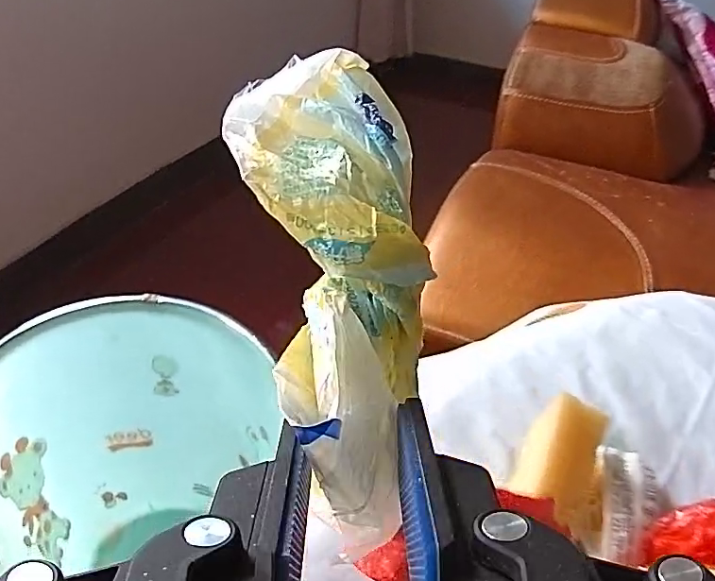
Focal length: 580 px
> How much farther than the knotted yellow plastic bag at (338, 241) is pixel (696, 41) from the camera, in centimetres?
by 101.8 cm
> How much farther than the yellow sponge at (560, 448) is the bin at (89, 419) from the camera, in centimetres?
by 16.6 cm
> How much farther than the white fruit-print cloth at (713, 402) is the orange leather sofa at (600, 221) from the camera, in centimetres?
by 60.0 cm
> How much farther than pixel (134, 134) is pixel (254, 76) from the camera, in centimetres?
by 39.3 cm
